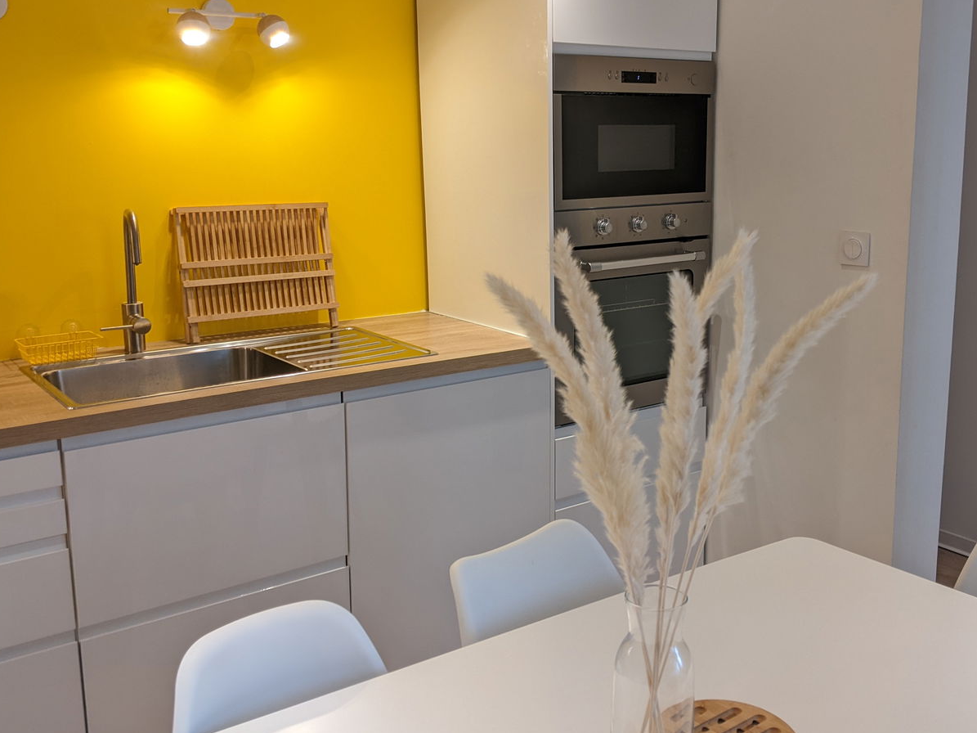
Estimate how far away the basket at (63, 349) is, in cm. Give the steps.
Edge pixels: (16, 347), (101, 338)
Physical span ~ 21.1 cm
Span in pixels = sqrt((101 - 16)**2 + (347 - 338)**2) = 85 px
Focal length ~ 1020 px
Distance from the camera = focal length * physical span / span in pixels = 1020 * 21.1 / 85 = 253.2 cm
